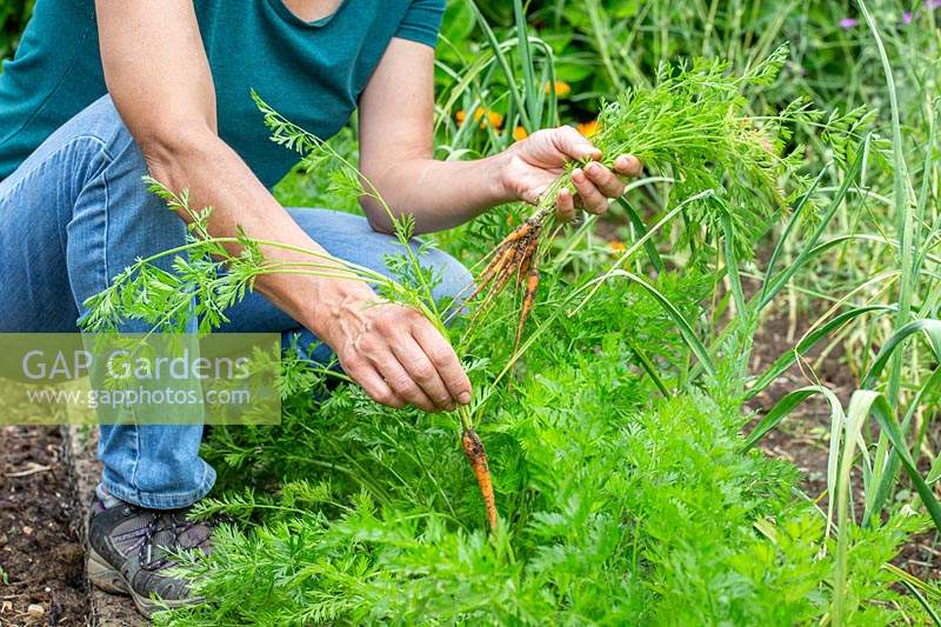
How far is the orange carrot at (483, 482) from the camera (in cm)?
201.3
